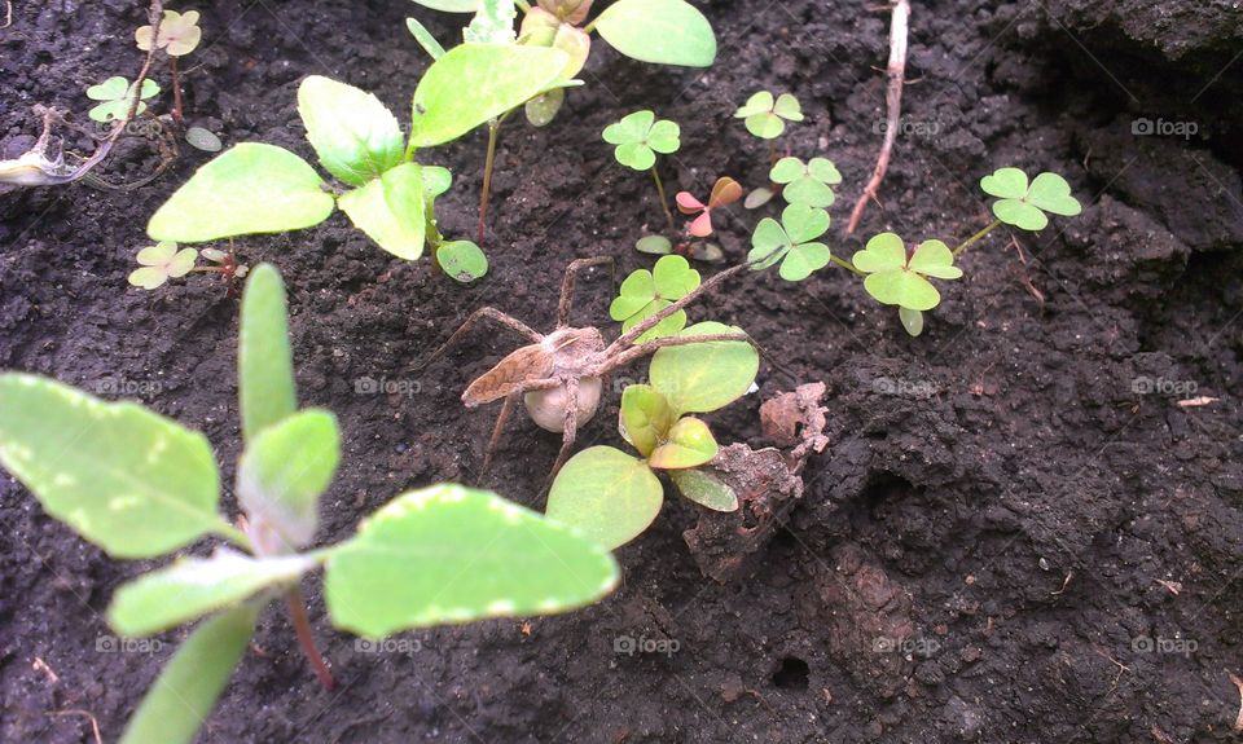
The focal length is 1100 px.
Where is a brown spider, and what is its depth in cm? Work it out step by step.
Pixel: (569, 362)
Opposite edges: (468, 406), (750, 264)
Span in pixels = sqrt((750 - 468)^2 + (406 - 264)^2) = 316 px
Physical span: about 2.8 cm
Depth = focal length * physical span / span in pixels = 1100 * 2.8 / 316 = 9.7 cm
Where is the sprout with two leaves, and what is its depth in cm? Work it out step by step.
Pixel: (361, 159)
Opposite edges: (152, 237), (563, 62)
Span in pixels = sqrt((563 - 152)^2 + (237 - 62)^2) = 447 px
Physical span: about 3.7 cm
Depth = focal length * physical span / span in pixels = 1100 * 3.7 / 447 = 9.1 cm
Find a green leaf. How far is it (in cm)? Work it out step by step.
Pixel: (460, 564)
Opposite edges: (325, 569), (610, 557)
Span in pixels = sqrt((610 - 325)^2 + (569 - 557)^2) = 285 px
Physical span: about 1.7 cm
Depth = focal length * physical span / span in pixels = 1100 * 1.7 / 285 = 6.6 cm
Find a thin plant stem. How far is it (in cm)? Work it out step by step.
Pixel: (487, 177)
Opposite edges: (479, 243), (495, 119)
Span in pixels = sqrt((495 - 479)^2 + (243 - 119)^2) = 125 px
Physical span: about 1.2 cm
Depth = focal length * physical span / span in pixels = 1100 * 1.2 / 125 = 10.6 cm
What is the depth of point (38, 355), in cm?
10.0
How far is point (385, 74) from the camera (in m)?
0.12
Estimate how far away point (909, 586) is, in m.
0.10
